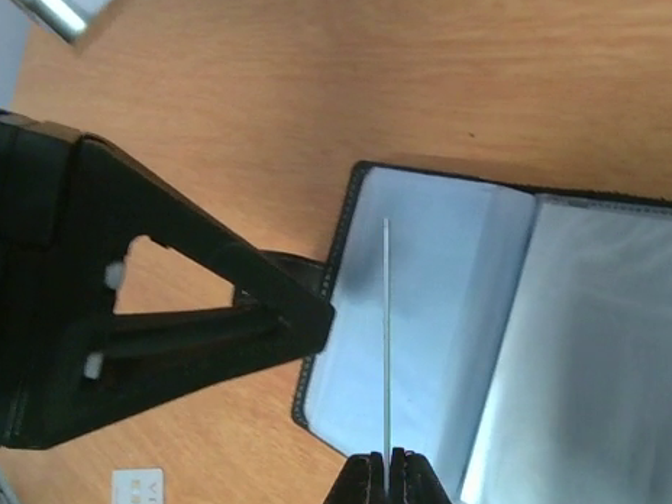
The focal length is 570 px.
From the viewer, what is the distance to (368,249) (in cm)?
19.7

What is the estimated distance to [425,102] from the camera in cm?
20.5

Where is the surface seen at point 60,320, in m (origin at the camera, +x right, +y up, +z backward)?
(-0.058, -0.015, -0.125)

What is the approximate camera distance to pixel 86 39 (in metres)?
0.122

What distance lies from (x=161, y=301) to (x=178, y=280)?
0.063ft

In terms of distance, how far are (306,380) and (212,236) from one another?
3.79 inches

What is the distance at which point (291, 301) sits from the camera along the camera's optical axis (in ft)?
0.519

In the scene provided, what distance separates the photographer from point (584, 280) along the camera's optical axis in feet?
0.459

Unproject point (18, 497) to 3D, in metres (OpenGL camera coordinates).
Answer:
(-0.226, -0.175, -0.412)

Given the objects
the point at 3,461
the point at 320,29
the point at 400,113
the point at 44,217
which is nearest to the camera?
the point at 44,217

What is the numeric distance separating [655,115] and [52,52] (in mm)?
501

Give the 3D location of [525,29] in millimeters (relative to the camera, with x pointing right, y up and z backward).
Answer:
(61, 71, -181)

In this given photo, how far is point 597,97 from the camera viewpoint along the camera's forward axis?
16.0 centimetres

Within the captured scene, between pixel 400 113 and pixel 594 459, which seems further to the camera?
pixel 400 113

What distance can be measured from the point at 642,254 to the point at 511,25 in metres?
0.094

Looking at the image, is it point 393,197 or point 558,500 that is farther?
point 393,197

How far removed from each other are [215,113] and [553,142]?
192mm

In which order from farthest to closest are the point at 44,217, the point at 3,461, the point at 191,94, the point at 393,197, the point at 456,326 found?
the point at 3,461 > the point at 191,94 > the point at 393,197 > the point at 456,326 > the point at 44,217

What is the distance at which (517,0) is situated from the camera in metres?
0.185

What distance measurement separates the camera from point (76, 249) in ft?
0.402

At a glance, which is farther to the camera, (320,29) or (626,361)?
(320,29)

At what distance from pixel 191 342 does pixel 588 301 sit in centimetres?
10.4

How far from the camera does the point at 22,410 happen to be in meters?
0.124
